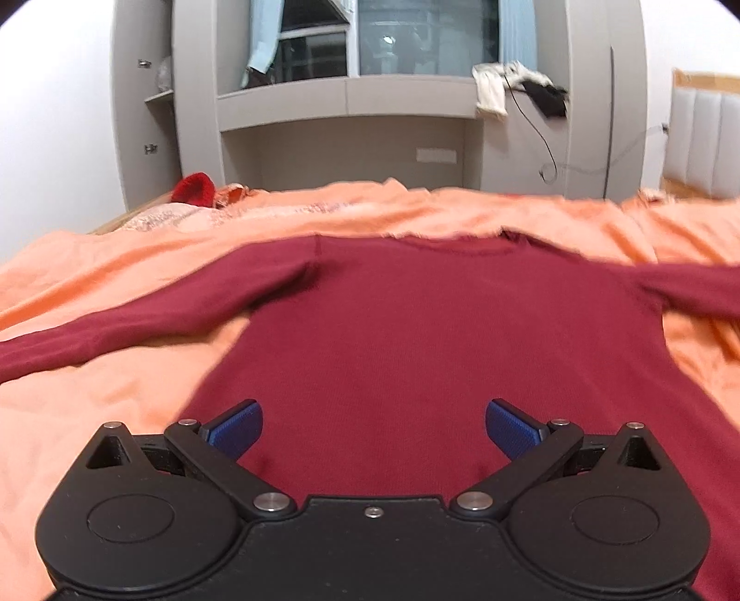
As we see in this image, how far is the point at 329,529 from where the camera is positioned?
0.056 m

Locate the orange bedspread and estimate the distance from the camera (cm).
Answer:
(93, 416), 17.1 cm

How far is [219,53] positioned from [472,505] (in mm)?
2121

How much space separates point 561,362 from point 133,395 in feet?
1.042

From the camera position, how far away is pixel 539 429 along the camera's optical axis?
0.099 m

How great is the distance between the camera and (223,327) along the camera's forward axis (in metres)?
0.304

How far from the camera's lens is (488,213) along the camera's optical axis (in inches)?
22.00

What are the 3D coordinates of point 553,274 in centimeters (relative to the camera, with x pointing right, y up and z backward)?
(20.0, 5.3, -36.2)

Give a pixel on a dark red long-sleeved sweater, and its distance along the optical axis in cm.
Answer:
(416, 333), 27.4 cm

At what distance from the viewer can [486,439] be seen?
0.185 meters

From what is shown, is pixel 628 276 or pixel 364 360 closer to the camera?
pixel 364 360

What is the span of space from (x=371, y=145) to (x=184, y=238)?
6.099 ft

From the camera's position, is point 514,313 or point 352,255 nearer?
point 514,313

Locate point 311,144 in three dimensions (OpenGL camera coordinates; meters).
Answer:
(-0.445, 1.152, -2.028)

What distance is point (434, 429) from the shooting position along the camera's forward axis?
0.193 meters

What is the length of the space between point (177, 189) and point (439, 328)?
46.62 inches

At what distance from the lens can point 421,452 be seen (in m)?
0.178

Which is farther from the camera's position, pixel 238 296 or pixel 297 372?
pixel 238 296

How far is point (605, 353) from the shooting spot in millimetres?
244
